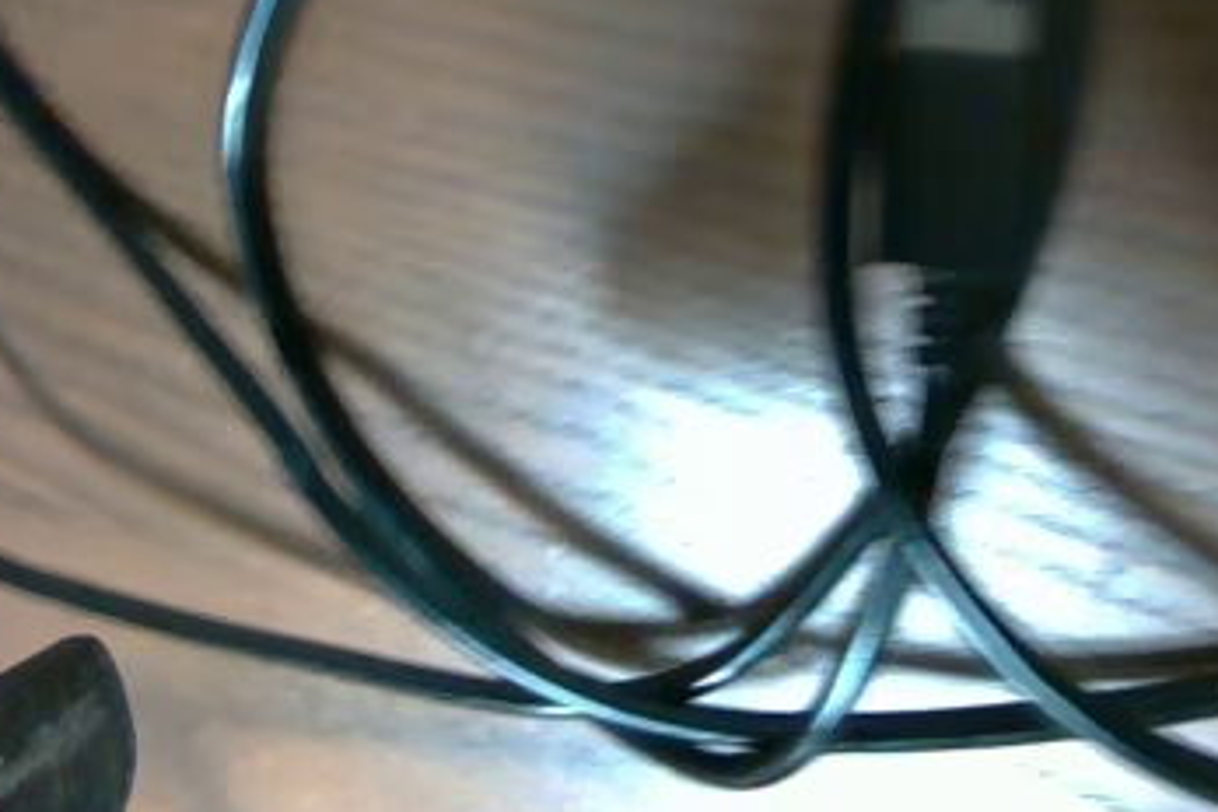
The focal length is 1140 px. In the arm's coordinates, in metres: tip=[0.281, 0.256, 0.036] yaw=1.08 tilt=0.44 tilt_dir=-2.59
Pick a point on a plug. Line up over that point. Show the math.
Plug: at (964, 1)
Going straight down, the gripper lands at: (810, 542)
Offset right in the image ≈ 0.014 m
Offset up in the image ≈ 0.062 m
Image right, in the arm's axes = (cos(yaw), sin(yaw)) = (cos(1.08), sin(1.08)) = (0.471, 0.882)
Image up, in the arm's axes = (-sin(yaw), cos(yaw)) = (-0.882, 0.471)
Move = offset right × image right + offset up × image up = 0.014 × (0.471, 0.882) + 0.062 × (-0.882, 0.471) = (-0.048, 0.042) m
Target = tip + move = (0.281, 0.256) + (-0.048, 0.042) = (0.233, 0.298) m
Length of the move = √((-0.048)² + 0.042²) = 0.064 m
Lined up before moving (within 0.02 m)? 0.064 ≥ 0.02, so no
